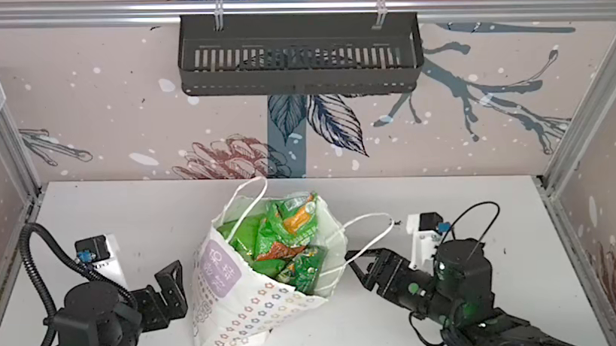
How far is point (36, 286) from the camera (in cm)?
55.4
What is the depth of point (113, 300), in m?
0.589
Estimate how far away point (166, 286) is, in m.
0.708
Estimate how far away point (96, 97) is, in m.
1.091
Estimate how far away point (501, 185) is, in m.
1.231
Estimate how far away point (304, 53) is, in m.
1.065
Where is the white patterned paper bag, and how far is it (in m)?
(260, 259), 0.870 m
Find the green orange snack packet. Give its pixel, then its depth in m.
(292, 224), 0.884 m
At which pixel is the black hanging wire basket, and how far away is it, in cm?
(256, 55), 107.6 cm
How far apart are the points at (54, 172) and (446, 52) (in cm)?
87.0
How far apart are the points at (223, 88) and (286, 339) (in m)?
0.455
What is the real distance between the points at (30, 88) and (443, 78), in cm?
81.4
